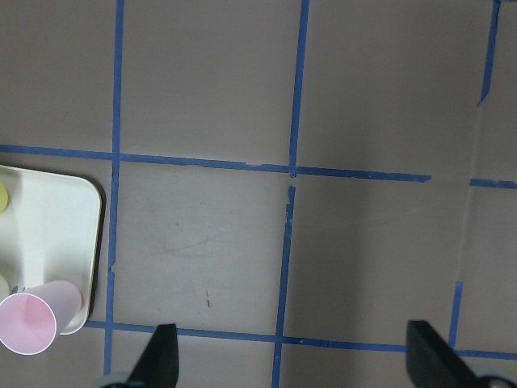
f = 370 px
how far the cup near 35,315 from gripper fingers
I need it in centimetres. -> roughly 44.8 cm
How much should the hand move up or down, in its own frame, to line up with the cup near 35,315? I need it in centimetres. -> down: 13.1 cm
